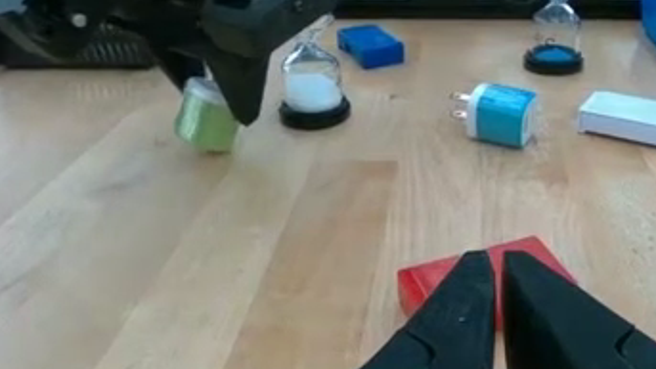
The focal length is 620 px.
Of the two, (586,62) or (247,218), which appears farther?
(586,62)

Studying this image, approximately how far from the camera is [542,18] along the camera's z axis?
0.443m

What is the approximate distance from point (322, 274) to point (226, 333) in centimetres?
4.7

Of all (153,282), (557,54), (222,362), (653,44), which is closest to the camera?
(222,362)

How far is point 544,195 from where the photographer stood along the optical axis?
0.994 feet

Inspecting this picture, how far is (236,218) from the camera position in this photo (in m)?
0.316

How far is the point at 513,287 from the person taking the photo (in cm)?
8.9

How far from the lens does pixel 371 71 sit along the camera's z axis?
0.474 m

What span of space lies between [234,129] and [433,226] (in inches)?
5.76

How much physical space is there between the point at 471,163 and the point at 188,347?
0.178 metres

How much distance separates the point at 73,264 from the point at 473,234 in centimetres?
17.9

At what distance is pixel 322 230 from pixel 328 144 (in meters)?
0.088

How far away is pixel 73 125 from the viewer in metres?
0.432

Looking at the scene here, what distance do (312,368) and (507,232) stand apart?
11.3 centimetres

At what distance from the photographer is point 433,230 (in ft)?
0.950

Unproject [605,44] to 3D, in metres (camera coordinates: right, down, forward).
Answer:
(0.233, -0.117, 0.487)

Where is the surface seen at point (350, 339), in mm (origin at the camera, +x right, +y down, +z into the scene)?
(10, 58, 235)

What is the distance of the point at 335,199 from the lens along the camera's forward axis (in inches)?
12.62

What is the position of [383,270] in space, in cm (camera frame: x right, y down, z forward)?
(2.5, 3.7, 26.9)

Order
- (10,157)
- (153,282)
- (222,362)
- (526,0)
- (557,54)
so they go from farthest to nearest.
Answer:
(526,0), (557,54), (10,157), (153,282), (222,362)

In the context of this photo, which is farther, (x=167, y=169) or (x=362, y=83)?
(x=362, y=83)

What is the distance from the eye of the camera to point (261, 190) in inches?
13.30

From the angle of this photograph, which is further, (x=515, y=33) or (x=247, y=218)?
(x=515, y=33)
